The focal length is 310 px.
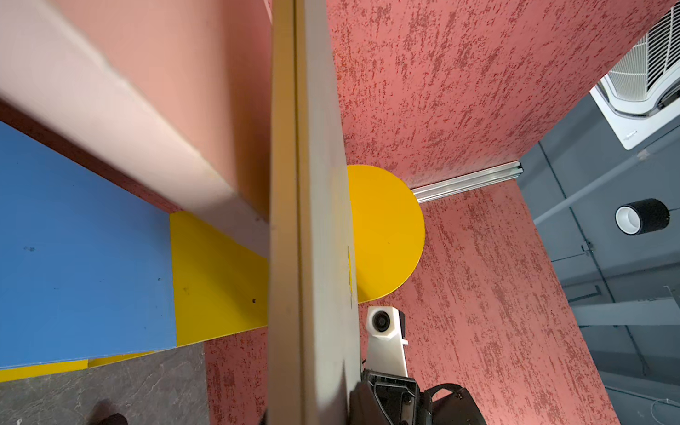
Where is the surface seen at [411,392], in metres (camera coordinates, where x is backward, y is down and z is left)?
(-0.292, 0.160, -0.067)

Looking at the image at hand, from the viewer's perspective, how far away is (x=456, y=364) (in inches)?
31.01

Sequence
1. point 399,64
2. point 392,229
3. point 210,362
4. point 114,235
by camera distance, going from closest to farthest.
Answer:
point 114,235 < point 399,64 < point 392,229 < point 210,362

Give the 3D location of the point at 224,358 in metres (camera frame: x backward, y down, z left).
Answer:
(-0.838, 0.383, 0.326)

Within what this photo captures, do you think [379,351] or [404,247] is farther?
[404,247]

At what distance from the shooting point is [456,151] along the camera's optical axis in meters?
0.727

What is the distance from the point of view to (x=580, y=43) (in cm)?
48.2

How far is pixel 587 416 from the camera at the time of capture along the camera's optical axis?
733 millimetres

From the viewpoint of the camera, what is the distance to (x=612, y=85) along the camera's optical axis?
1880mm

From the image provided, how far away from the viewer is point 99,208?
35.7 cm

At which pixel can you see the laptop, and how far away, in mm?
(304, 236), 61 mm

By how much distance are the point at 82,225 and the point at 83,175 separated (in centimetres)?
5.9

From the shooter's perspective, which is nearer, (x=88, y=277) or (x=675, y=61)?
(x=88, y=277)

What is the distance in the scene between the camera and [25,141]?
28.6cm

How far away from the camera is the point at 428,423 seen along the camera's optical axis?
0.292 m

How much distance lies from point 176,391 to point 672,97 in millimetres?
2408

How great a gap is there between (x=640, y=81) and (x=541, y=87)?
5.690 feet

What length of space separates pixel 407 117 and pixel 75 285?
0.512 m
